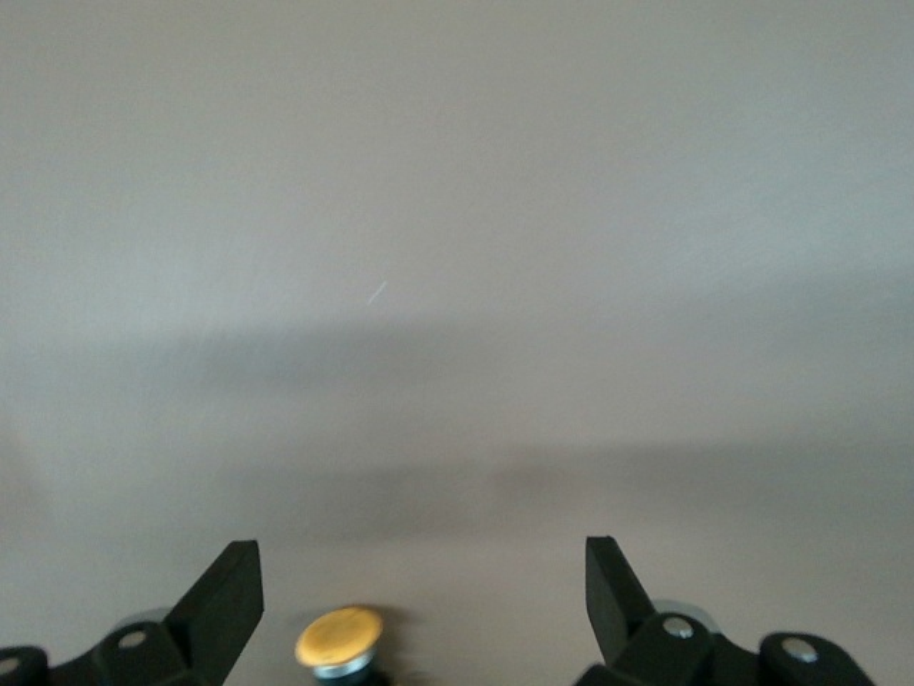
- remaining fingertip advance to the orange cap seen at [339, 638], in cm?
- 9.5cm.
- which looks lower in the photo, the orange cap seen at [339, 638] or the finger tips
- The orange cap seen at [339, 638] is lower in the photo.
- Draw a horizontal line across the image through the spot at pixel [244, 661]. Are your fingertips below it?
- No.
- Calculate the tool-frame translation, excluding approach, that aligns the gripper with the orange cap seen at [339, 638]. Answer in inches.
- Go 1.9in left and 3.7in down.
